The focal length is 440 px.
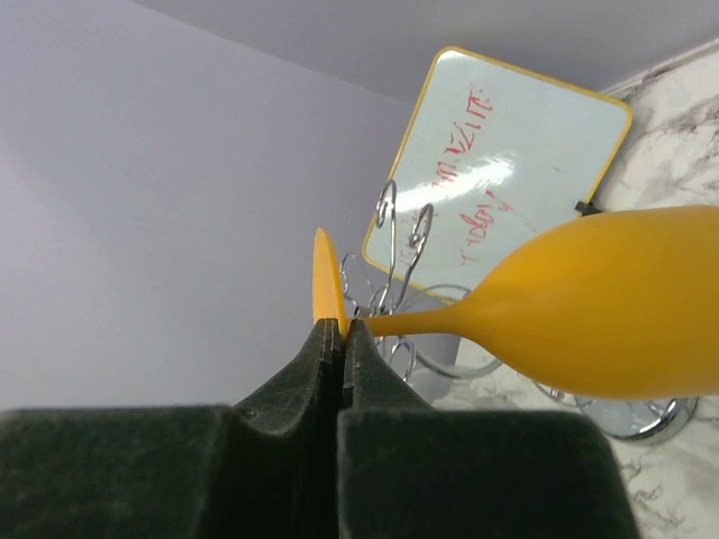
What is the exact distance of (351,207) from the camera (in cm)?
82.2

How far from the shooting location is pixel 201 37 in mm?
737

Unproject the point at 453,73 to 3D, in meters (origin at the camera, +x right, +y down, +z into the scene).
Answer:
(0.130, -0.286, 0.628)

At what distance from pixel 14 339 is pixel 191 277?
0.270m

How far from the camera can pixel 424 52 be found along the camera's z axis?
0.669 meters

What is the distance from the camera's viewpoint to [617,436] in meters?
0.490

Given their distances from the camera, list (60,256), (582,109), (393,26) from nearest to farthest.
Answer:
(582,109) → (393,26) → (60,256)

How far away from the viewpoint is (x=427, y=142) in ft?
2.175

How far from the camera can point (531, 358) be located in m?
0.161

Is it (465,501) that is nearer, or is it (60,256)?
(465,501)

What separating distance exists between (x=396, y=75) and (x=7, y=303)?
0.716 meters

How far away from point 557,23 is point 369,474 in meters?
0.654

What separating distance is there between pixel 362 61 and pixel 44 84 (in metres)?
0.496

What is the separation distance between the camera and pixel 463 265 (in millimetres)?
678

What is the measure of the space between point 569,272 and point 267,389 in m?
0.114

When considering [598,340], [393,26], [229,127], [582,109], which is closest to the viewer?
[598,340]

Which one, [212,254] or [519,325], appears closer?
[519,325]

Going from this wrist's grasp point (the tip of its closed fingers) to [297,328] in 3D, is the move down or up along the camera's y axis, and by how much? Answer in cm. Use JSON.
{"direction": "down", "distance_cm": 8.1}

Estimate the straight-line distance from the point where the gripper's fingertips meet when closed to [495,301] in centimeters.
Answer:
5.9

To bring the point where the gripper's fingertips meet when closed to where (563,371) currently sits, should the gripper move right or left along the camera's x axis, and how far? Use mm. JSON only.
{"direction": "right", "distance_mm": 78}

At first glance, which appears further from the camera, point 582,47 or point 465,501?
point 582,47

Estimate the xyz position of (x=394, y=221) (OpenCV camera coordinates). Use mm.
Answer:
(50, -80, 696)

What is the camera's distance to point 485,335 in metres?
0.168

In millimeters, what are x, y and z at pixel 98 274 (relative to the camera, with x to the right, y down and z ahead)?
(-420, 3, 693)

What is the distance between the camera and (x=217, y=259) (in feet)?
2.460

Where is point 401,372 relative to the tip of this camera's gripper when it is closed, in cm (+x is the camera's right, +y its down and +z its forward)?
(8.1, 17.3, 70.5)

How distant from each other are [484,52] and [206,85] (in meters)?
0.455
